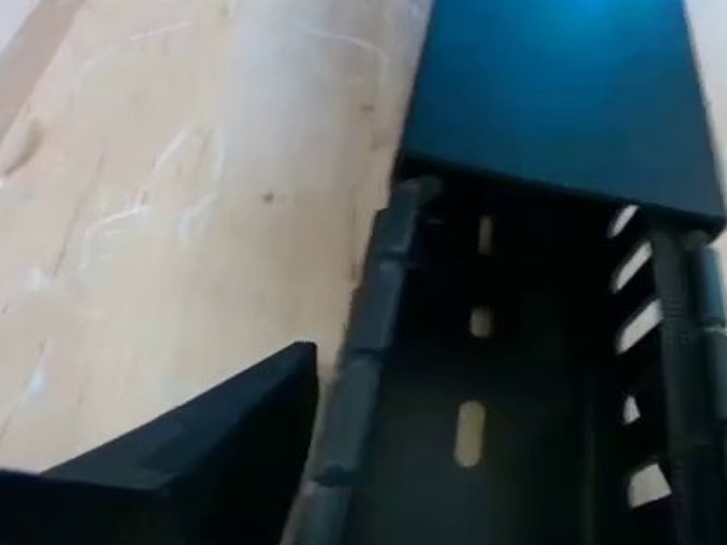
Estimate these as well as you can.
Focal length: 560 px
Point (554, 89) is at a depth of 9.3 cm.
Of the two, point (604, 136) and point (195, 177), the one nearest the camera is point (604, 136).
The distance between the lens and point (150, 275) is 12.5 cm.
